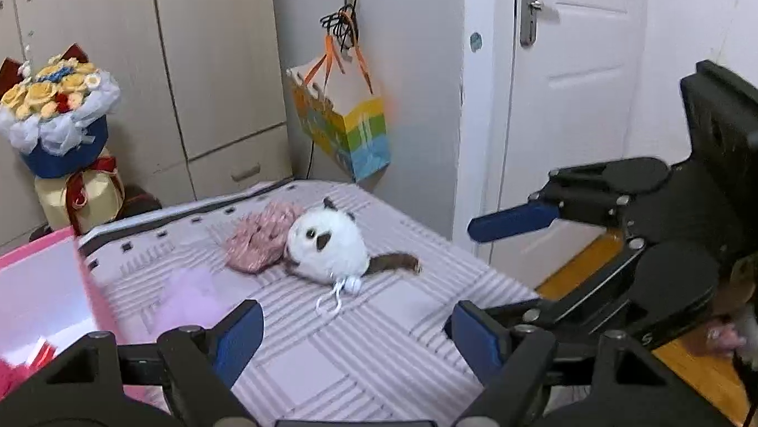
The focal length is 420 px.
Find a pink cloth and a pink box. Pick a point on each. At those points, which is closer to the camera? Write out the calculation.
Pink cloth: pixel (257, 242), depth ≈ 42.9 cm
Pink box: pixel (35, 293), depth ≈ 31.8 cm
Depths: 31.8 < 42.9
Answer: pink box
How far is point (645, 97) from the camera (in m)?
1.185
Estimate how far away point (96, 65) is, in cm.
81.3
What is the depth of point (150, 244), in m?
0.504
